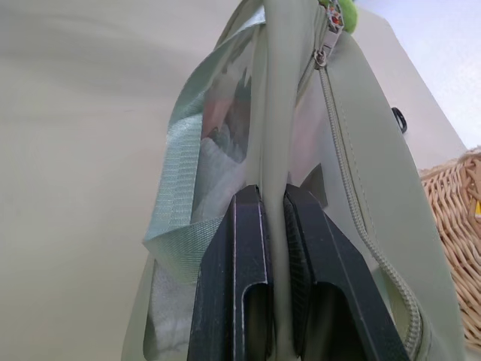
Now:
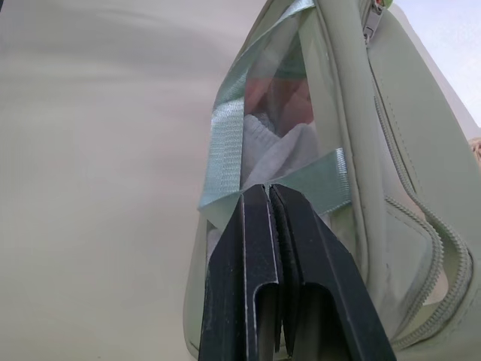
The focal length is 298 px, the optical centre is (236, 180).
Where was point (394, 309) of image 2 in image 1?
out of view
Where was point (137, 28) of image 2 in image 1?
[108, 40]
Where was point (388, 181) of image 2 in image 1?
hidden
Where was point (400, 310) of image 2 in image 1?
out of view
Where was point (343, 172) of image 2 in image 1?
hidden
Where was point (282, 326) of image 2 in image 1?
on the gripper
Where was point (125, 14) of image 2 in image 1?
[96, 25]
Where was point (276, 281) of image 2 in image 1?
on the gripper
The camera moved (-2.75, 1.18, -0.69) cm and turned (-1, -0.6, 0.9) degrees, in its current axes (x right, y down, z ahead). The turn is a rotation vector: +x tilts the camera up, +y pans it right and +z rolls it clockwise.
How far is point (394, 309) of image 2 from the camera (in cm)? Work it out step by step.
In image 1: out of view, so can't triangulate
Depth by eye ≈ 9.0 cm
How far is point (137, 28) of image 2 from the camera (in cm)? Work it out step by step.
In image 1: (108, 40)
Lens distortion: small
With the camera's turn undone = (108, 40) rotated by (1, 0.6, -0.9) degrees = (108, 36)
Parallax in x = 108 − 137 = -29 px
Pixels from centre = 108 − 236 = -128 px
Depth = (focal length × move right − pixels from centre × move ahead) ÷ parallax = (298 × (-2.75) − (-128) × (-0.69)) ÷ (-29) = (-819.5 − 88.32) ÷ (-29) = -907.82 ÷ (-29) = 31.3 cm
